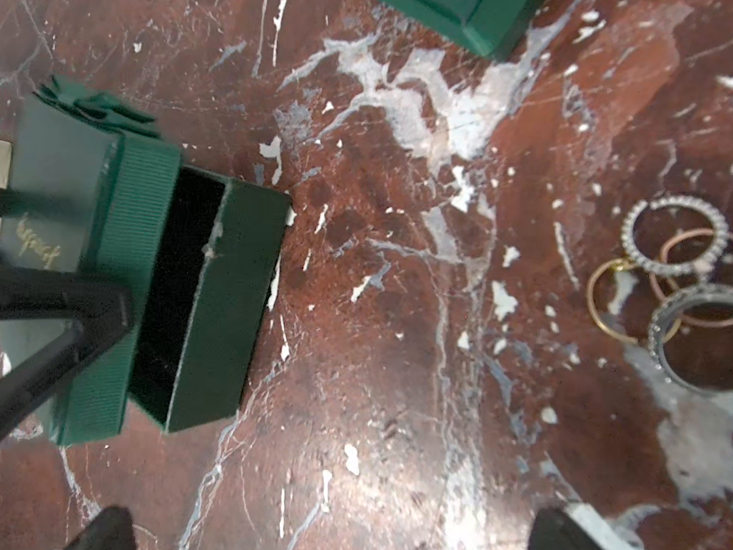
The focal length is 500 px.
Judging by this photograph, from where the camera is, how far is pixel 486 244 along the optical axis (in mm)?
144

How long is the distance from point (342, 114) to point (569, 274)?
0.287ft

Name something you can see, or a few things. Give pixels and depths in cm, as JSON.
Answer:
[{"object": "lid", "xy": [87, 230], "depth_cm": 12.5}]

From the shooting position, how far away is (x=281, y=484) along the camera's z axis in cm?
17.7

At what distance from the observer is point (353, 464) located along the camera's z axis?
6.42 inches

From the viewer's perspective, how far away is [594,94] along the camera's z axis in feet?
0.430

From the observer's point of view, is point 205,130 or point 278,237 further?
point 205,130

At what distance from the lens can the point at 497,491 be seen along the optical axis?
5.54 inches

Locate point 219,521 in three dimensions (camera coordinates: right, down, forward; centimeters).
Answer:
(-5.7, 8.7, 19.2)

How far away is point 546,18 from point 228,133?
12.2 centimetres

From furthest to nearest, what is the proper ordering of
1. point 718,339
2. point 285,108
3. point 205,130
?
point 205,130 → point 285,108 → point 718,339

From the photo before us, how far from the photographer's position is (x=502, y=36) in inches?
4.84

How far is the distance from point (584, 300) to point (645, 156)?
36mm

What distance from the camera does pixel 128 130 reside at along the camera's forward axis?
12.8cm

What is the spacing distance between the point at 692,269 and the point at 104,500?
245mm

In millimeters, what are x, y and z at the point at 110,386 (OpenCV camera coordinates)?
(-75, 30, 142)

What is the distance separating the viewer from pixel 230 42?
19.9 centimetres

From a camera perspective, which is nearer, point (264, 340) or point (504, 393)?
point (504, 393)
